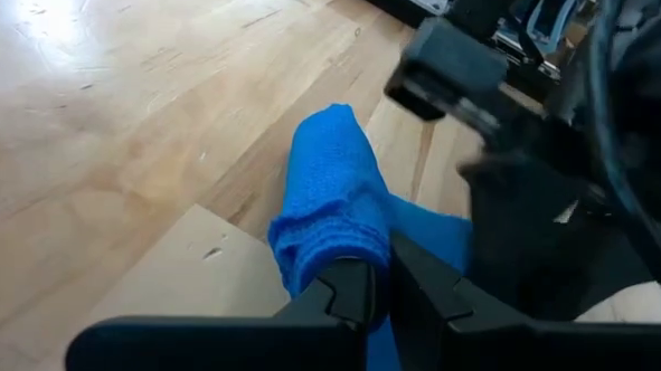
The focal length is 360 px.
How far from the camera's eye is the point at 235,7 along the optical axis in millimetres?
266

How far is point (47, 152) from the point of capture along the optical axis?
0.138 m

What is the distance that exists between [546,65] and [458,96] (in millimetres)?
330

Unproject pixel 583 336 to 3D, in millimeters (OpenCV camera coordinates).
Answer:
(24, 14, 34)

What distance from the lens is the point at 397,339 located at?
8.4 cm

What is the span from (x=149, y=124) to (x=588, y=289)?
199 millimetres

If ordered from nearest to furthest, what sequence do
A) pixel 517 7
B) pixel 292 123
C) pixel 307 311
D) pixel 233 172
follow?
pixel 307 311, pixel 233 172, pixel 292 123, pixel 517 7

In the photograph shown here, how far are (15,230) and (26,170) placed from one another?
0.083 ft

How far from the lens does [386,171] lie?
0.683ft

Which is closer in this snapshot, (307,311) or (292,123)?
(307,311)

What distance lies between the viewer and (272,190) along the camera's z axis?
16.7cm

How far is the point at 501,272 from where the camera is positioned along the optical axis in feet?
0.497

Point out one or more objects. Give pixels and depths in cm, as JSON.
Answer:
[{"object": "blue bandage", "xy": [342, 244], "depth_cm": 8.7}]

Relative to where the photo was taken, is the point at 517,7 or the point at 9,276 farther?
the point at 517,7

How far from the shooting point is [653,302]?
0.221 m

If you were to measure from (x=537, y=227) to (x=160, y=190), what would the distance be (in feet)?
0.496

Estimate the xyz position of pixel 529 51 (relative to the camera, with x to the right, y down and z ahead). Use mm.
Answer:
(217, -145, 386)

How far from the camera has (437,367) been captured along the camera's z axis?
6.1cm
